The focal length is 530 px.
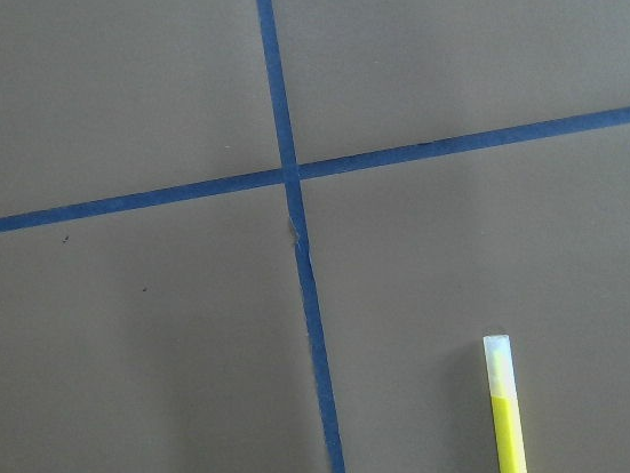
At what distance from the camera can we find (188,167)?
1.156 feet

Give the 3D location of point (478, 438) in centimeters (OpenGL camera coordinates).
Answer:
(10.3, -12.8, -33.8)

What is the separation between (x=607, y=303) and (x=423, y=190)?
0.438 feet

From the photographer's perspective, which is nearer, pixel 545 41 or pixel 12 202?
pixel 545 41

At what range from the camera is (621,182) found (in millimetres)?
331

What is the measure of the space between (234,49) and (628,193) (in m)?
0.268

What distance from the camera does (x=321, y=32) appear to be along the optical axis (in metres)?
0.345

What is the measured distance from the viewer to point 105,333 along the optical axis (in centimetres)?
35.7

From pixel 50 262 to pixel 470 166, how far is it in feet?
0.943

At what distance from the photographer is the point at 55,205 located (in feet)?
1.179

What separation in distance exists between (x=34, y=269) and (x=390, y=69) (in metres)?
0.275

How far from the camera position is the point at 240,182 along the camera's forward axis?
0.350 meters

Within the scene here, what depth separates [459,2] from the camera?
1.111 ft

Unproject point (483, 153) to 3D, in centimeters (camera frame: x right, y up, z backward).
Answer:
(10.7, 5.3, -33.8)

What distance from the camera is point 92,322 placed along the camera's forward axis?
0.357m

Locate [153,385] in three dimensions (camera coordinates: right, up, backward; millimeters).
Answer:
(-108, -100, -354)

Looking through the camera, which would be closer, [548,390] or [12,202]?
[548,390]

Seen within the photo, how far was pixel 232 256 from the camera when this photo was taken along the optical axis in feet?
1.149

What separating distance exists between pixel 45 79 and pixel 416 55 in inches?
9.95

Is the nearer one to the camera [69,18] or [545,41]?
[545,41]
